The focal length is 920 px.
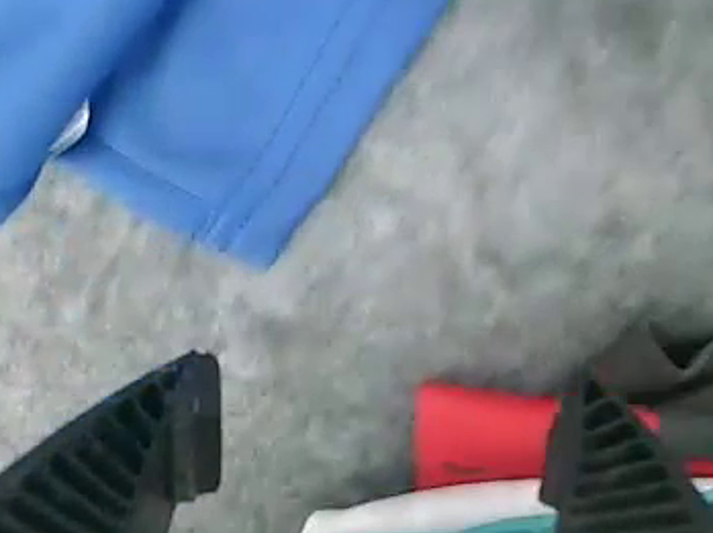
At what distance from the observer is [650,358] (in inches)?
8.65

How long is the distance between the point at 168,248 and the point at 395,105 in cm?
6.2

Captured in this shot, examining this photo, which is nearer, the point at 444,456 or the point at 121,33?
the point at 121,33

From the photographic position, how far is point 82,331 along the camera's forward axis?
0.727ft

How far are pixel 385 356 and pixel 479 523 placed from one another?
4.4 centimetres

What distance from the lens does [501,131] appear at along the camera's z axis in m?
0.208

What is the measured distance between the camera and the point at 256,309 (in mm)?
222

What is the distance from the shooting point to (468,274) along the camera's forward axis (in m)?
0.221

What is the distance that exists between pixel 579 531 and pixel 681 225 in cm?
13.6

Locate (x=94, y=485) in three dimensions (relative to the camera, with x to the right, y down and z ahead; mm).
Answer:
(-29, 24, 102)

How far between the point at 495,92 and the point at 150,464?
0.125m

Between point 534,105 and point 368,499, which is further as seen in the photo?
point 368,499

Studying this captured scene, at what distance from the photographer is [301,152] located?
8.06 inches

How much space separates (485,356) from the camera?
23.1 cm

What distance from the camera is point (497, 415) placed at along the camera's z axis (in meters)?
0.220

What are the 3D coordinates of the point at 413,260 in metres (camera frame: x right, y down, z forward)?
(0.013, -0.001, 0.219)

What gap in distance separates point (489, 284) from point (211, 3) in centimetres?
9.2

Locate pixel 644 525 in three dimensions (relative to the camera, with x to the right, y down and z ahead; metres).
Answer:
(0.030, 0.027, 0.100)

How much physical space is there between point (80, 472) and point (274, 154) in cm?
11.3

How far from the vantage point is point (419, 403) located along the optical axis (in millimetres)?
227
